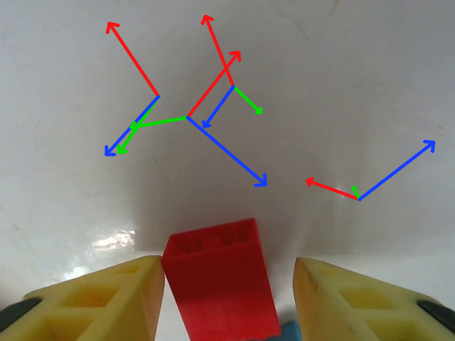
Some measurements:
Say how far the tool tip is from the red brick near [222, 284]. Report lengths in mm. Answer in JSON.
{"value_mm": 8}

